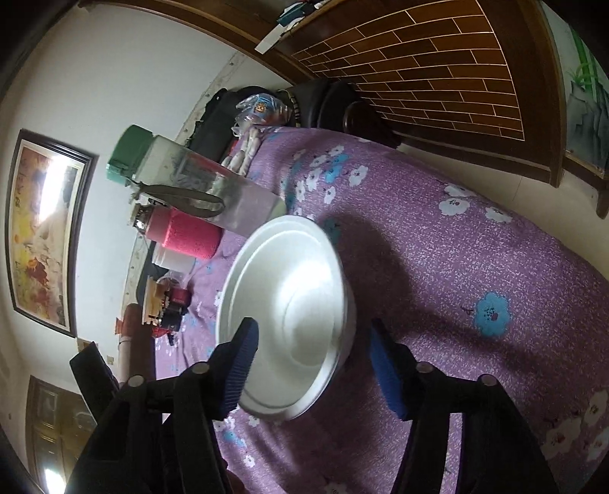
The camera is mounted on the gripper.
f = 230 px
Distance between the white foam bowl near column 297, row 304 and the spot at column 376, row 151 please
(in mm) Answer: 158
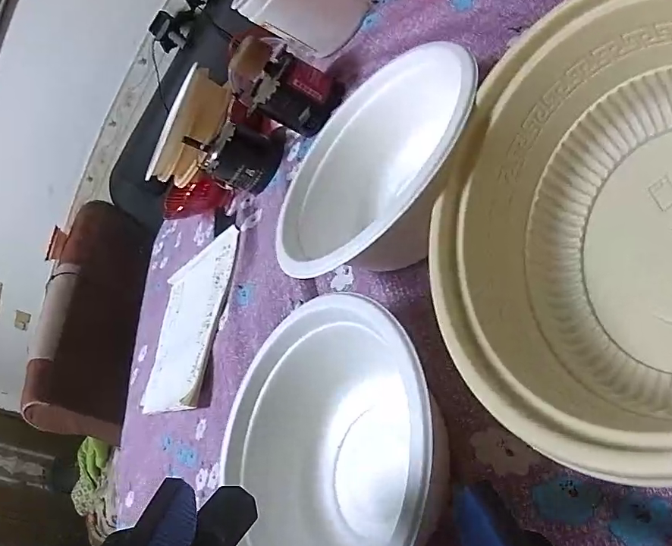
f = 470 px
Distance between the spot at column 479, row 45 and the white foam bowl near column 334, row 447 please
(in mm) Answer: 228
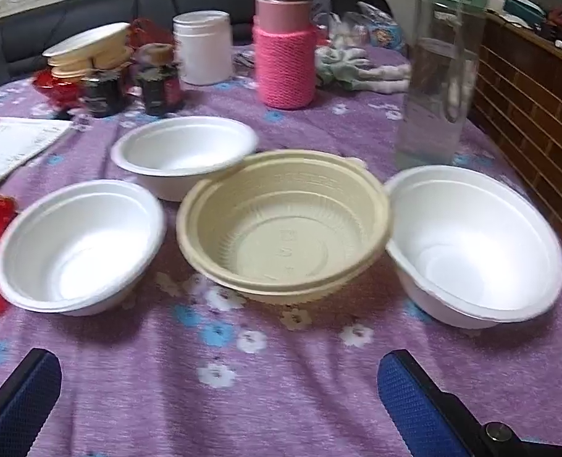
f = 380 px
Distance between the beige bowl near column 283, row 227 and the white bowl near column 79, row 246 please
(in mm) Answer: 170
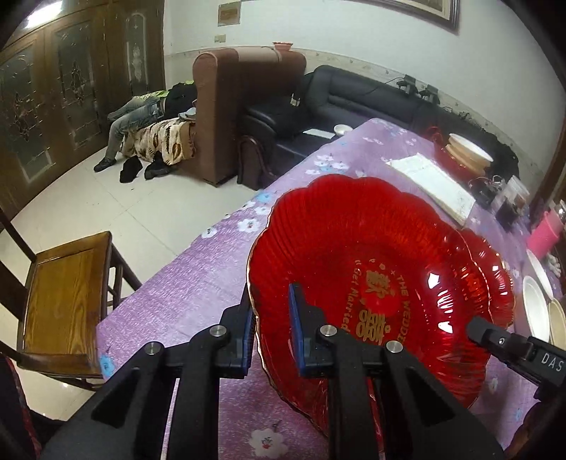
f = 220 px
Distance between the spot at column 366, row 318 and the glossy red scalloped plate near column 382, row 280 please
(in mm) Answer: 40
